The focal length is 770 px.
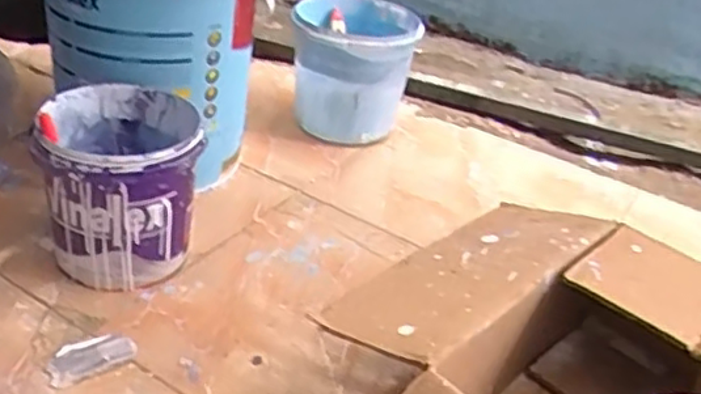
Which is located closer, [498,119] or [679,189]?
[679,189]

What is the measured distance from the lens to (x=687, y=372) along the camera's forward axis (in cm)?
85.3

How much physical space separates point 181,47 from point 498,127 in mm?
678

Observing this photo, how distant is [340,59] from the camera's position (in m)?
1.23

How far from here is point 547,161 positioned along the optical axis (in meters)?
1.34

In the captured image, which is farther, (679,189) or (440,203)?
(679,189)

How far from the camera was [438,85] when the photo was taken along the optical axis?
1.49m

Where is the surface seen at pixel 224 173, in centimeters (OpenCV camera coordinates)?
(-19.1, -3.6, 115.7)

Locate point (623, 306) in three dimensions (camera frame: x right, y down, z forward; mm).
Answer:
(257, 104, 744)

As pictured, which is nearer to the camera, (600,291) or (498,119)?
(600,291)

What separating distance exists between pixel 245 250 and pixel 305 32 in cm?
40.9

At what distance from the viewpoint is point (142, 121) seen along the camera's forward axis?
0.99 m

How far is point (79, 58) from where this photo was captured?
1.00 metres

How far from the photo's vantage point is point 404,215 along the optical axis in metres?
1.14

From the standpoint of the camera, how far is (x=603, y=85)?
1685 millimetres

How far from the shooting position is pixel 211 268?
0.98 meters

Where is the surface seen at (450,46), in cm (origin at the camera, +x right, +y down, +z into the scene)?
(24.7, -37.5, 191.3)

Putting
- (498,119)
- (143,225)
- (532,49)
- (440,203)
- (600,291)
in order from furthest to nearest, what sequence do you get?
(532,49) > (498,119) > (440,203) > (143,225) > (600,291)

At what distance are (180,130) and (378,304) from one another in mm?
377

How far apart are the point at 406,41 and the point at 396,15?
0.13m

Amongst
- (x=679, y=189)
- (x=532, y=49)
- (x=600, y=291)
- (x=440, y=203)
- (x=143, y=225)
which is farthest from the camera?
(x=532, y=49)

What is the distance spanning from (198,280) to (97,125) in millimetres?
246

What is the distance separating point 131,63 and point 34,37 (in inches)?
16.24
